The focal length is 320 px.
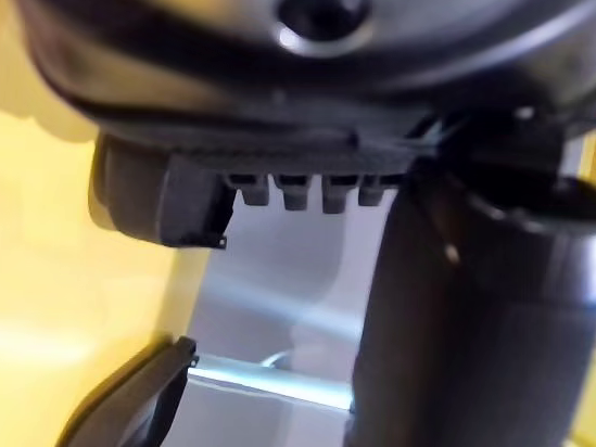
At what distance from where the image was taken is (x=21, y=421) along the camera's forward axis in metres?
0.198

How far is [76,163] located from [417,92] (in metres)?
0.214

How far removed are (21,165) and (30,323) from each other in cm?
9.3

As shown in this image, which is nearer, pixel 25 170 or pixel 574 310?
pixel 574 310

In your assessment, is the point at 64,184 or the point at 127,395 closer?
the point at 64,184

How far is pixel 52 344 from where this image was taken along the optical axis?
0.215 metres

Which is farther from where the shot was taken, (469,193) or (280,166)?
(280,166)

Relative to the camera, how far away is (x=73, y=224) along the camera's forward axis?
8.35 inches

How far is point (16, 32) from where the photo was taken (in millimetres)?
145

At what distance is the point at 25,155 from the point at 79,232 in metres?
0.068

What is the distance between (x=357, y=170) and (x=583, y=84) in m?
0.041

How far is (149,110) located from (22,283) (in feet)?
0.603

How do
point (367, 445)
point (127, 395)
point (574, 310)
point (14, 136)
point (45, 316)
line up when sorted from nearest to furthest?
1. point (574, 310)
2. point (367, 445)
3. point (14, 136)
4. point (45, 316)
5. point (127, 395)

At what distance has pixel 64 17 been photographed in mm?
44

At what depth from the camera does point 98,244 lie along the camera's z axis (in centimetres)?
24.1

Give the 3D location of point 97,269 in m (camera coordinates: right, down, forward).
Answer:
(-0.147, 0.034, 0.246)

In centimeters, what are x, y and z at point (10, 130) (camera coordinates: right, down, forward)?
(-12.9, -4.1, 15.4)

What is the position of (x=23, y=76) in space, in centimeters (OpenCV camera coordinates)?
(-12.3, -6.6, 15.4)

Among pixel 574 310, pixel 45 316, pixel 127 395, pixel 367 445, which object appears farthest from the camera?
pixel 127 395

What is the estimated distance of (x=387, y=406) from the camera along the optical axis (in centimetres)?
5.1

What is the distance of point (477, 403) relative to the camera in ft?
0.126

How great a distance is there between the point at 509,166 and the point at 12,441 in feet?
0.932

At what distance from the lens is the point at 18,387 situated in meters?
0.193
